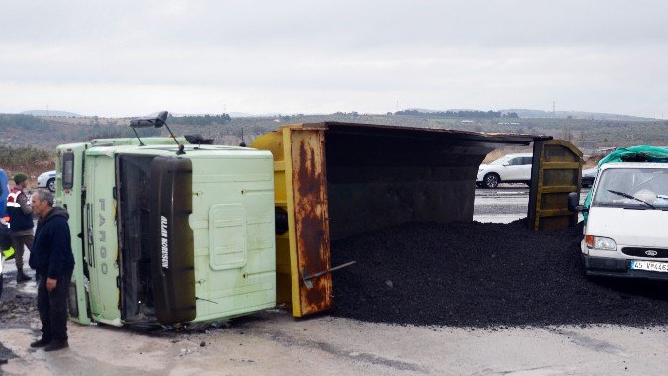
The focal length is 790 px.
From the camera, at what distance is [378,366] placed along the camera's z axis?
271 inches

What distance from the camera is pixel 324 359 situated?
23.2ft

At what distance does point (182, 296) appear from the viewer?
24.5ft

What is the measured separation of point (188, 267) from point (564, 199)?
8320mm

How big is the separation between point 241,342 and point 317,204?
1678 mm

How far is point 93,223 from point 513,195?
22470 mm

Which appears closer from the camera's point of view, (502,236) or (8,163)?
(502,236)

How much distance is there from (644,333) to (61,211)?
5900 millimetres

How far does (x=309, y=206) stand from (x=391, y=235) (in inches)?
115

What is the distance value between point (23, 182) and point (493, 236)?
704 cm

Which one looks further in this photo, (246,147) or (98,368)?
(246,147)

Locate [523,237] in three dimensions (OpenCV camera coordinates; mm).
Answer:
(2875, 757, 12042)

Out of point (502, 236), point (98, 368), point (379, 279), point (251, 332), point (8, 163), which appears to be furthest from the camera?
point (8, 163)

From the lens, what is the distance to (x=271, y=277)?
840cm

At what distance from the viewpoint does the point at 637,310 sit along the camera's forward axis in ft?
29.6

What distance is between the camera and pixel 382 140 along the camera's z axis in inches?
410

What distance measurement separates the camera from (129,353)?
284 inches

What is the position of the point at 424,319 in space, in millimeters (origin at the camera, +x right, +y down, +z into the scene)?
(972, 1406, 8538)

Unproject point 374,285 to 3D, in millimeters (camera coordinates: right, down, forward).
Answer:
(476, 1156, 9428)

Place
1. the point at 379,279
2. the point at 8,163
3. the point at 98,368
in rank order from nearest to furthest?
the point at 98,368 → the point at 379,279 → the point at 8,163

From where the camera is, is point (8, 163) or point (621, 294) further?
point (8, 163)

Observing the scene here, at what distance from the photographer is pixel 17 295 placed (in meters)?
10.3

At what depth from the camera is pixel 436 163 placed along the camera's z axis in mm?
12637
